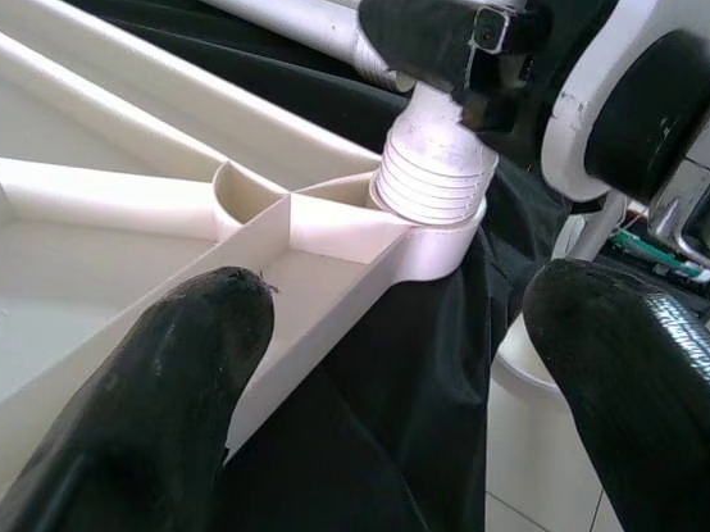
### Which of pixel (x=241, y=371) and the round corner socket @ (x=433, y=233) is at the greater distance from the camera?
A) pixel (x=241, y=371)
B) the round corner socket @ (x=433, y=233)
B

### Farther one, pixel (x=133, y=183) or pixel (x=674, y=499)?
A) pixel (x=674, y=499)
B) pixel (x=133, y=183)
B

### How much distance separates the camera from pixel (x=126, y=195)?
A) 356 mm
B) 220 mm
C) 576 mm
B

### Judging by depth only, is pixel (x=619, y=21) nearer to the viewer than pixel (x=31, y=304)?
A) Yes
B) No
A

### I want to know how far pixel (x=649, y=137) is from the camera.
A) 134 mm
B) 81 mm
A

